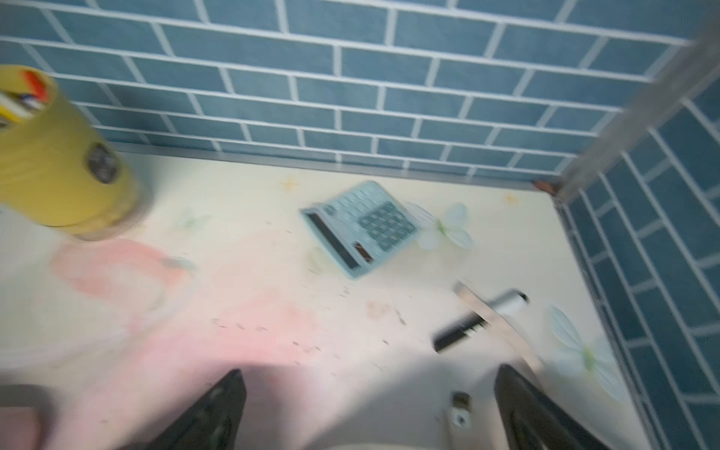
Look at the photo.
<question>Compute the depth of the spot at (447, 52) in camera coordinates.</question>
<answer>approx. 12.7 inches</answer>
<question>Compute the depth of the spot at (469, 101) in camera coordinates.</question>
<answer>approx. 14.7 inches</answer>
<question>Compute the depth of the spot at (363, 118) in camera coordinates.</question>
<answer>approx. 15.9 inches</answer>
